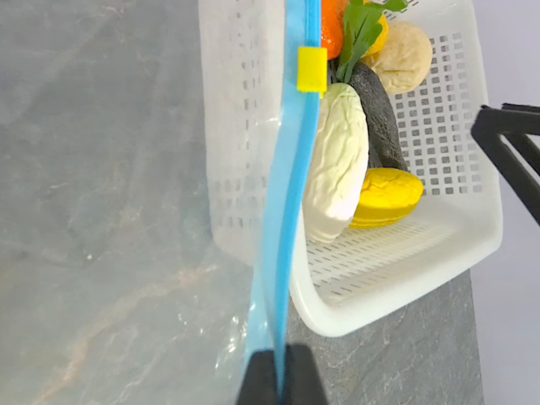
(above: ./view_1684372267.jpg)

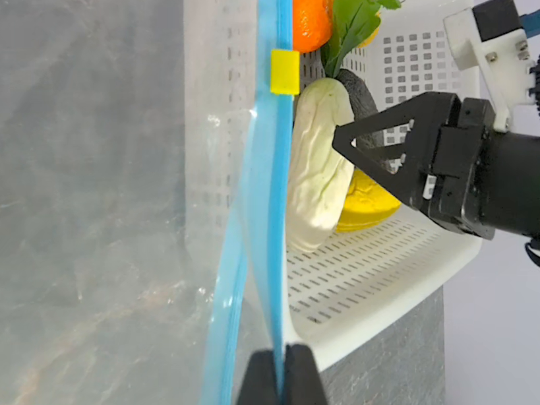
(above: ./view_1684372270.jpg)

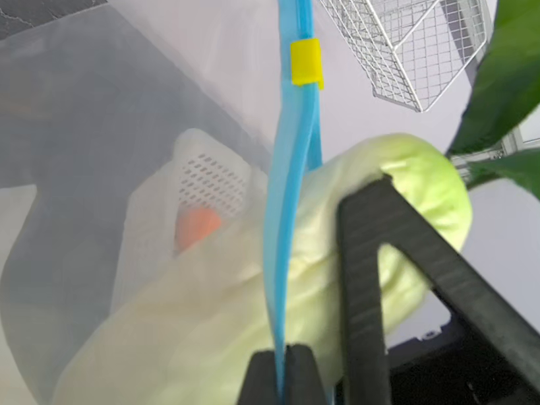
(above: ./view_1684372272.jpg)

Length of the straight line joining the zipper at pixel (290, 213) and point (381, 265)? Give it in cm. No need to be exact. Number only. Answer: 3
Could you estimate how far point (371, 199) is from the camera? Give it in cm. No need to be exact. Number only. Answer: 12
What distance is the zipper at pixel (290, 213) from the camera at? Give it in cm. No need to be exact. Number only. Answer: 11
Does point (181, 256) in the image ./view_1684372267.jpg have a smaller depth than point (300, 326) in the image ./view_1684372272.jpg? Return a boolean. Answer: False
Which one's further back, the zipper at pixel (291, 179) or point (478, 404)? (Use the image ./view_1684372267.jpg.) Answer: point (478, 404)
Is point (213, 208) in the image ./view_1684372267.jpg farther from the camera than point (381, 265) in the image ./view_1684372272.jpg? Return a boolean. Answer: True
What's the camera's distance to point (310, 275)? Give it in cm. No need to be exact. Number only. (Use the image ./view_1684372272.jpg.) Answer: 12
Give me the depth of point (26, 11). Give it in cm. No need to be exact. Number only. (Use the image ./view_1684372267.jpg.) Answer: 22
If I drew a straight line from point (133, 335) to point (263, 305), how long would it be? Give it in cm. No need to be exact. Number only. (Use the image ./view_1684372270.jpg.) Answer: 19
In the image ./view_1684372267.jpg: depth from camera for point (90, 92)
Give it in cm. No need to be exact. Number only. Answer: 25
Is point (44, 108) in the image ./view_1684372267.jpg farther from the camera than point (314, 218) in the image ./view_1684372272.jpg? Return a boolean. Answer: True
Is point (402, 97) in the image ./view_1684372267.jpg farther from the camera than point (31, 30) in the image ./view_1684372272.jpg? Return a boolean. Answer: True
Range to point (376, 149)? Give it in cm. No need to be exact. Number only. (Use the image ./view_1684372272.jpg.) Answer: 13
